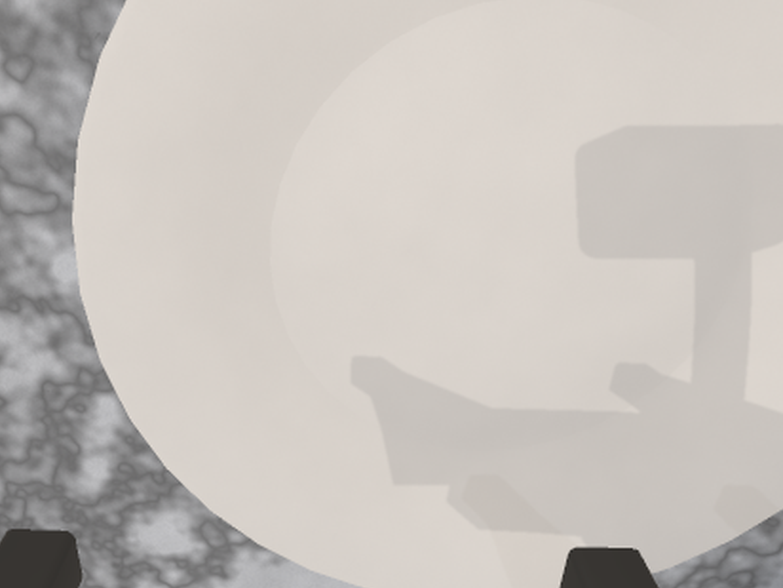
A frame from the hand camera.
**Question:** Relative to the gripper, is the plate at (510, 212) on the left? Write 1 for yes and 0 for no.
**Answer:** 0

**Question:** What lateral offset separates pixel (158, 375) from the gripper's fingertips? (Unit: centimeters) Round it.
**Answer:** 5 cm to the left

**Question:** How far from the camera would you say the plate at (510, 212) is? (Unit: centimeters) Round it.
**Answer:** about 21 cm

